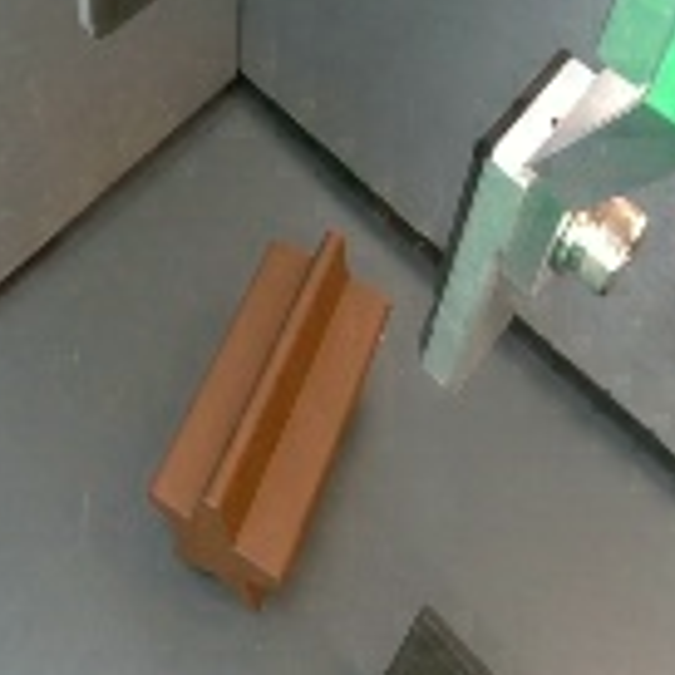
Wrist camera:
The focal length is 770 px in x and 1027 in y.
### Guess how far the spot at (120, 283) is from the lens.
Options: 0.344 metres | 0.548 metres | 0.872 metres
0.344 metres

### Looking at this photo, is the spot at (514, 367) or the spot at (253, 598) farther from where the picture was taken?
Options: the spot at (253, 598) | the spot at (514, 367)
the spot at (514, 367)

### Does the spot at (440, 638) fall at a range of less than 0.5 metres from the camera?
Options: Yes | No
Yes

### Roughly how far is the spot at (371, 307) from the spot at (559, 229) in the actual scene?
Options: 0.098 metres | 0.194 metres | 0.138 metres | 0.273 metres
0.194 metres

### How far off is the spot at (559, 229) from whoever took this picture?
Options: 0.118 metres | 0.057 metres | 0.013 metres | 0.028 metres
0.118 metres

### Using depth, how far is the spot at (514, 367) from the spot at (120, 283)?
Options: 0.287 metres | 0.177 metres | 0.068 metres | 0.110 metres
0.177 metres

